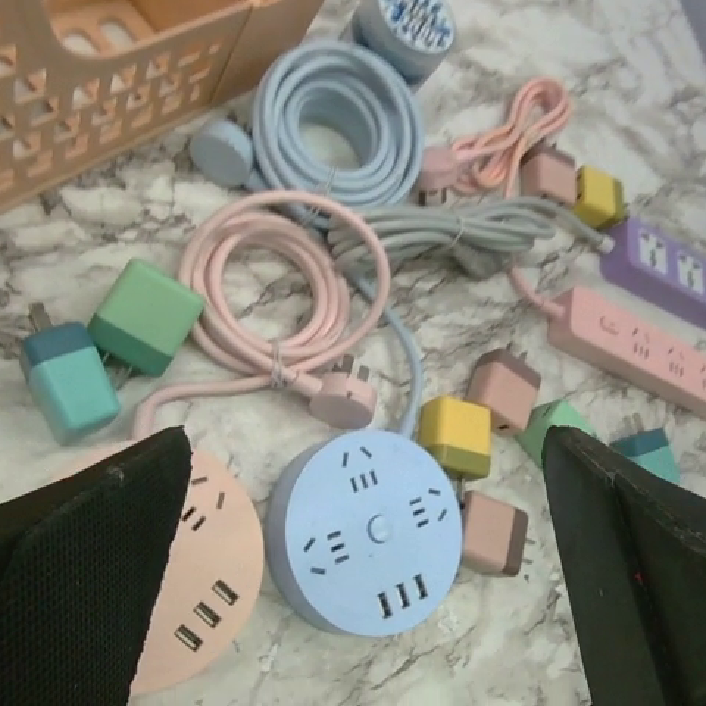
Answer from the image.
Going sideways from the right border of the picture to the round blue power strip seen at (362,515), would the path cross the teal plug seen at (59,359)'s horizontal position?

no

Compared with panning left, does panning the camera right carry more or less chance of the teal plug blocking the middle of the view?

less

